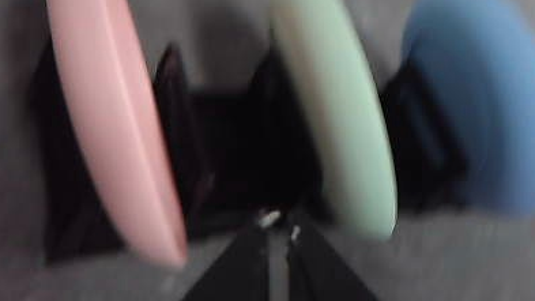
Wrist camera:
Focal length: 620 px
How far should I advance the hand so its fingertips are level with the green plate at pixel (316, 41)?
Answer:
21.1 centimetres forward.
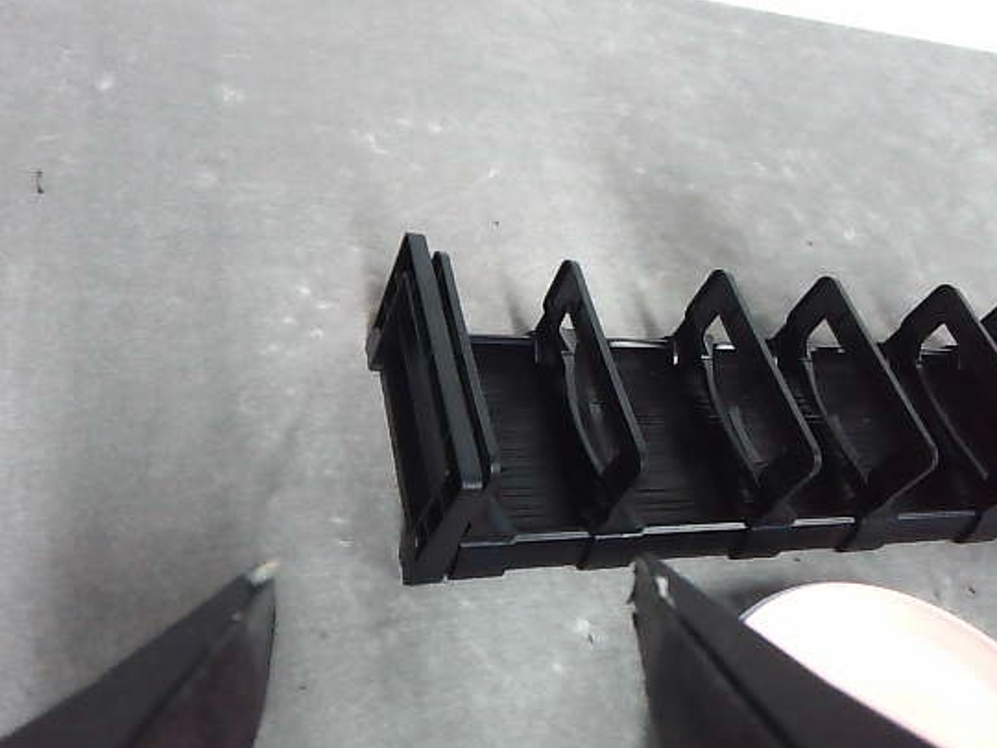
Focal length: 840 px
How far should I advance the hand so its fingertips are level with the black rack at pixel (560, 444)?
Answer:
25.2 centimetres forward.
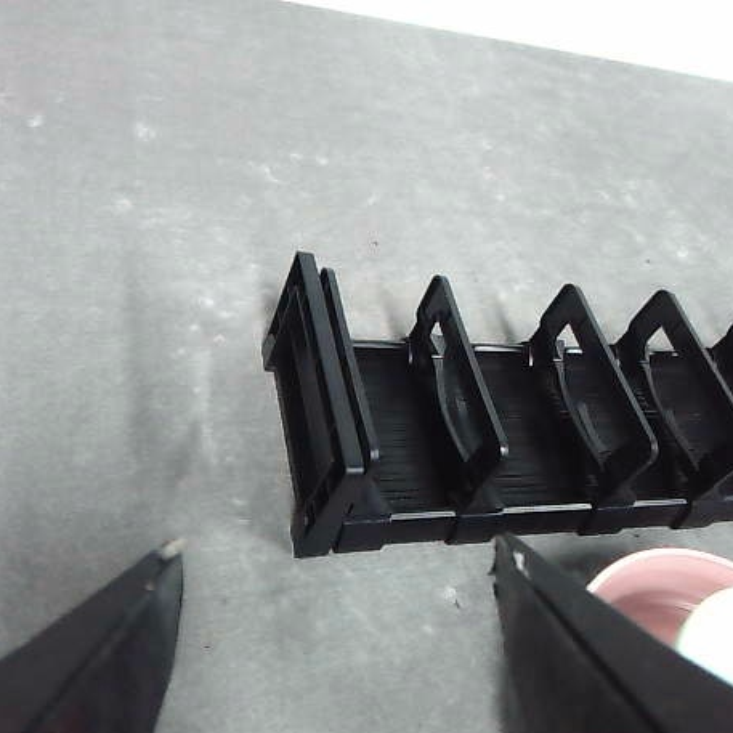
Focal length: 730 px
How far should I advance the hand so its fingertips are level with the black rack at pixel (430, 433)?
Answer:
25.3 centimetres forward.
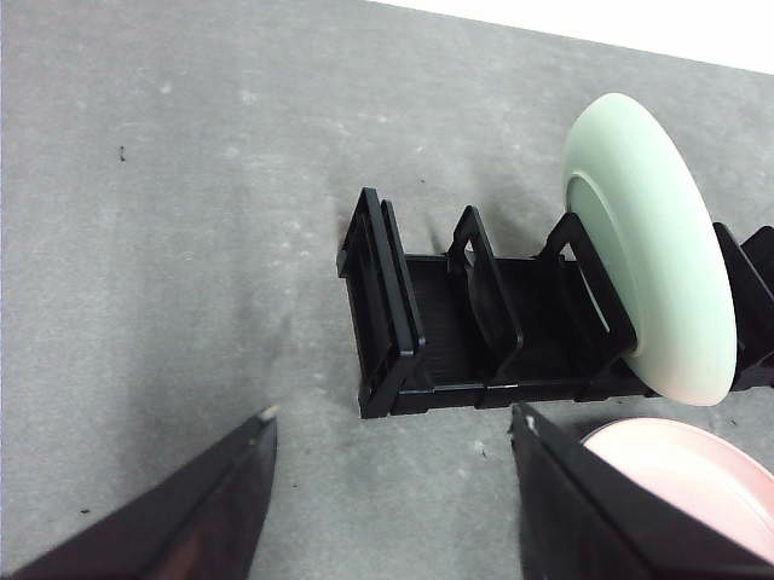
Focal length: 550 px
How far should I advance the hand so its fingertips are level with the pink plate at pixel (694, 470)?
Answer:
20.2 centimetres forward.
